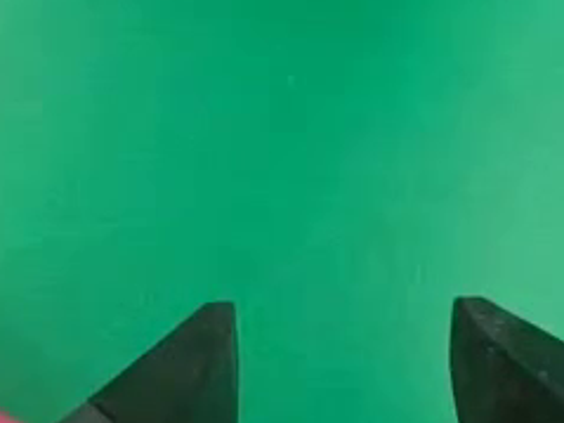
Input: Work out whether the point at (x=220, y=412) or the point at (x=135, y=142) is the more distant one.
Output: point at (x=135, y=142)
Input: camera to the point at (x=164, y=246) distance pls
In cm, please. Just the number.
Output: 28.1
Input: How much distance separates the camera from the point at (x=520, y=277) in cm? Just the number.
Output: 26.8
